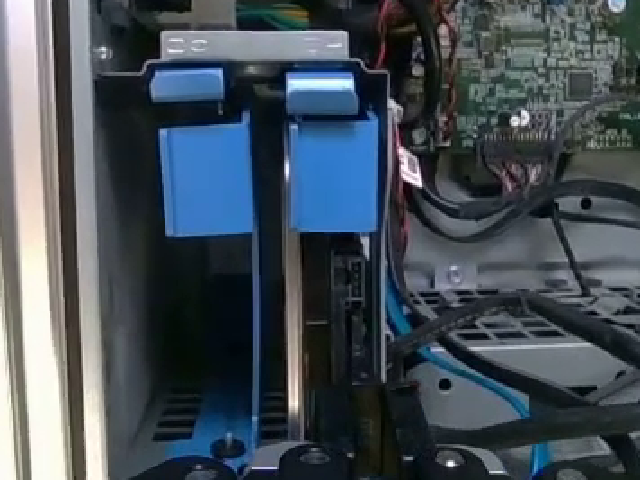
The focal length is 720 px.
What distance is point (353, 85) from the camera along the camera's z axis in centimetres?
16.6

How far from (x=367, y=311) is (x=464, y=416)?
0.263 ft

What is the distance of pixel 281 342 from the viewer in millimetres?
204

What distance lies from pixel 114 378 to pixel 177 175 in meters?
0.054

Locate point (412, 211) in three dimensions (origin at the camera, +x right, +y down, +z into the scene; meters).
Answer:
(0.041, -0.013, 0.316)

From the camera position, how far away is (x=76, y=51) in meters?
0.152

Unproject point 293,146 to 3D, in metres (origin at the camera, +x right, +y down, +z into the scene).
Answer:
(-0.006, -0.022, 0.168)

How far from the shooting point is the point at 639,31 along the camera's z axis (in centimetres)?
30.9

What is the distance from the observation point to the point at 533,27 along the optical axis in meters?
0.304

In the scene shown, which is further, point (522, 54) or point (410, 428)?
point (522, 54)

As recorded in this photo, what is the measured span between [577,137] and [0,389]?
283 millimetres

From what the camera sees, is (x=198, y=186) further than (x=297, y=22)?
No

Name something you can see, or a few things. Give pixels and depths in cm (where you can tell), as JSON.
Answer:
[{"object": "perforated cage", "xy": [538, 326]}, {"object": "disk", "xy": [331, 299], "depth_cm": 17.9}]

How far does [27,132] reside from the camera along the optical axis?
313mm

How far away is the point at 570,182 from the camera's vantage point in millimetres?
314

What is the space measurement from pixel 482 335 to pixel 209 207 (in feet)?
0.418

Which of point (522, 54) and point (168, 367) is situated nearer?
point (168, 367)

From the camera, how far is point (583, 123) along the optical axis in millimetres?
312
